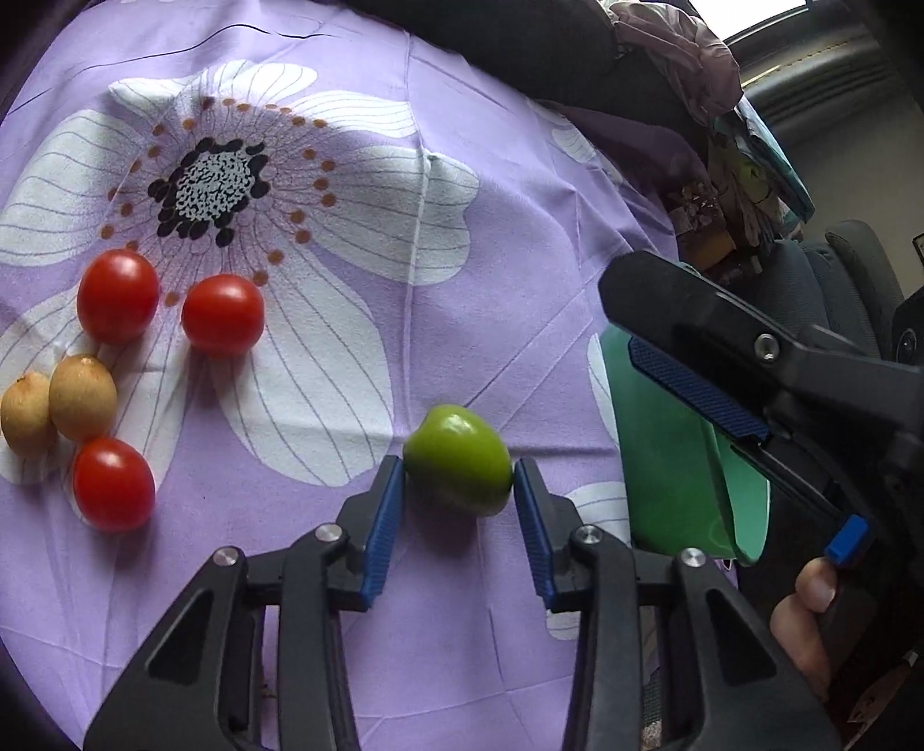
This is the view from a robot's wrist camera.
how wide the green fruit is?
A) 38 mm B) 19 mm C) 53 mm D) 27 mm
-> A) 38 mm
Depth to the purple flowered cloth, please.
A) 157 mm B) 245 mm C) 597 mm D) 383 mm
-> A) 157 mm
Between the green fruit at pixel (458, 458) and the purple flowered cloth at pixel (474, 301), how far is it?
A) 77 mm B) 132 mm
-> A) 77 mm
